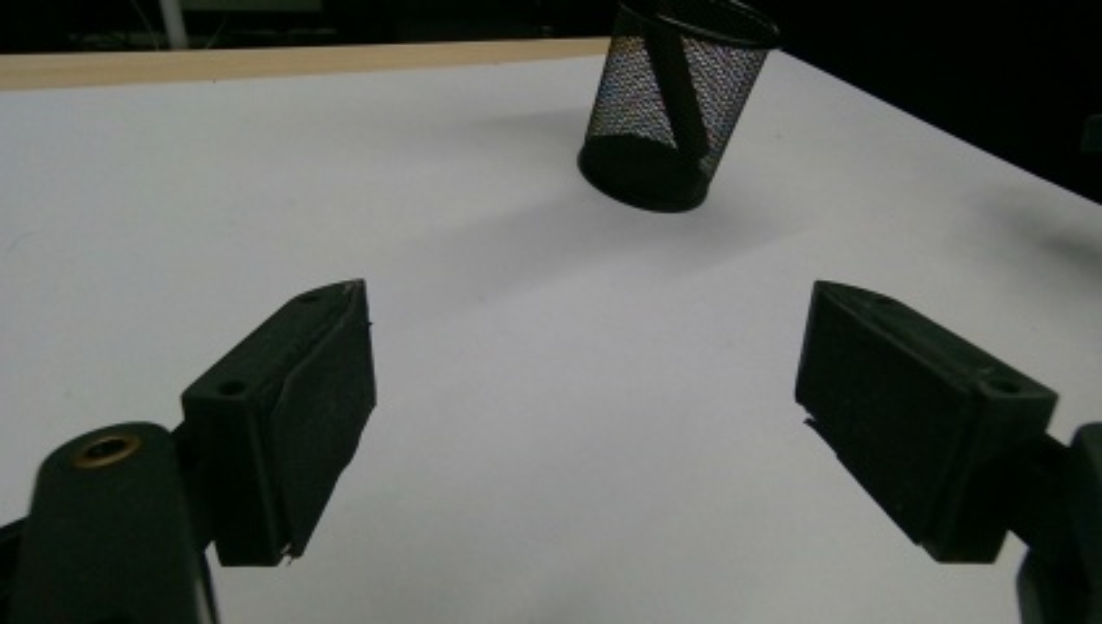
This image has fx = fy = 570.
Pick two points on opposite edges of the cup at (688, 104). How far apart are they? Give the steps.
Physical size ≈ 7.4 cm
Edge pixels: (602, 81), (737, 118)
Size in pixels = √((737 − 602)² + (118 − 81)²) = 140 px
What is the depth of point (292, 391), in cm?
7.2
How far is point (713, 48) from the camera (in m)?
0.263
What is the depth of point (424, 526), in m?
0.166
